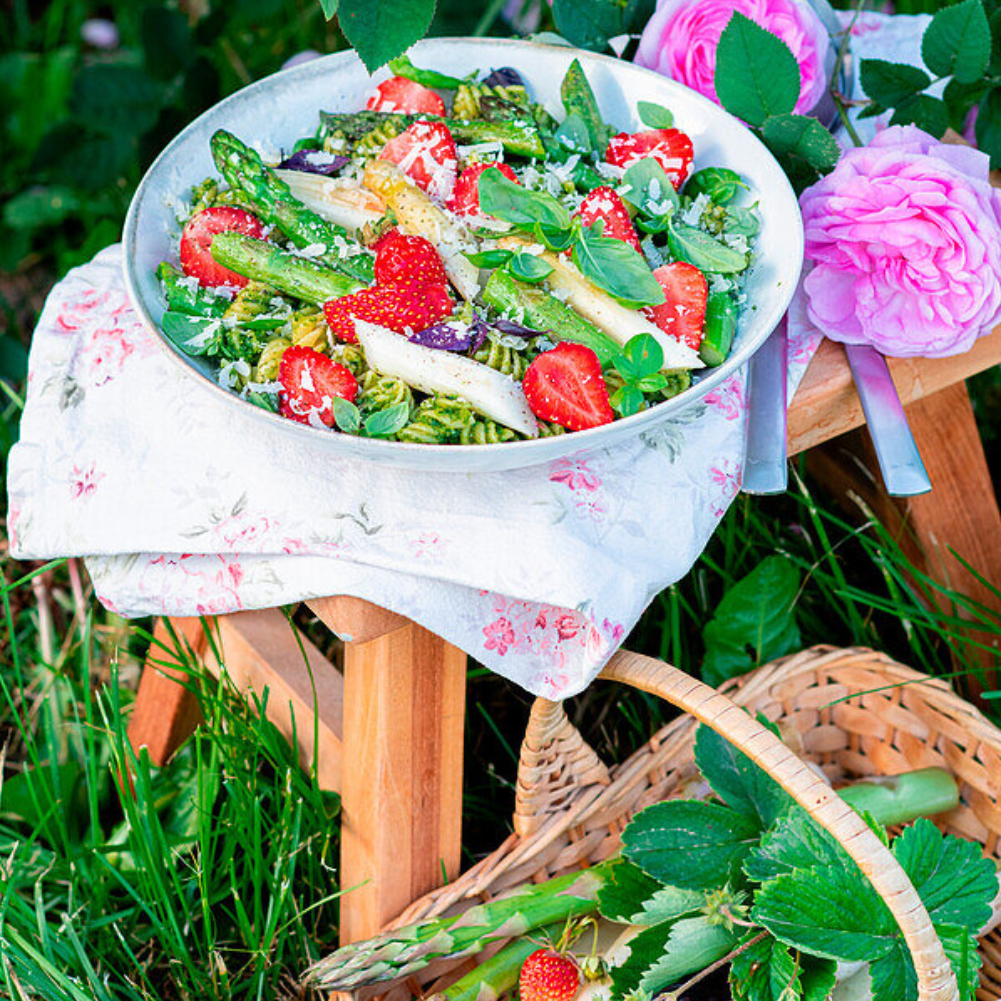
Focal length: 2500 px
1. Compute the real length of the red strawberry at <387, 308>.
Approximately 47 millimeters.
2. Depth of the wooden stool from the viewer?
Approximately 989 millimeters.
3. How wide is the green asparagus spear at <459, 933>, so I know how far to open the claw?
Approximately 15 millimeters.
